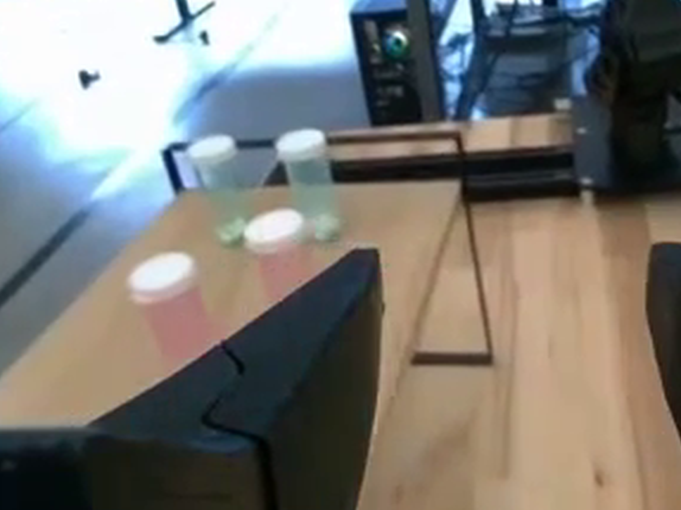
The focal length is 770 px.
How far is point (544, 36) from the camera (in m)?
3.260
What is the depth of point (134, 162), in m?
3.031
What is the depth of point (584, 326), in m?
0.570
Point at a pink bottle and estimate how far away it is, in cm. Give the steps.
Location: (162, 281)
Endpoints: (148, 320), (201, 294)
Span in the image = sqrt((201 - 148)**2 + (320 - 294)**2) = 59 px
Physical span ~ 2.4 cm
Depth = focal length * physical span / span in the image = 770 * 2.4 / 59 = 31.3 cm
